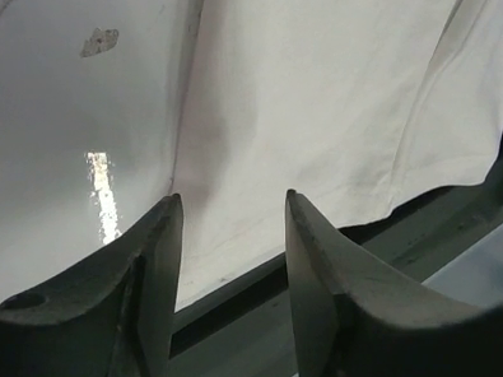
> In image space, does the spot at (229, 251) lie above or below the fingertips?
In the image, the spot at (229, 251) is below the fingertips.
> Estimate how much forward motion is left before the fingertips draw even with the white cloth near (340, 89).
Only counting the approach direction, the white cloth near (340, 89) is forward of the fingertip plane by 6.4 cm.
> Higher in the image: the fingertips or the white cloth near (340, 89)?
In the image, the white cloth near (340, 89) appears higher than the fingertips.
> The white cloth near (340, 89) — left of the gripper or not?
No
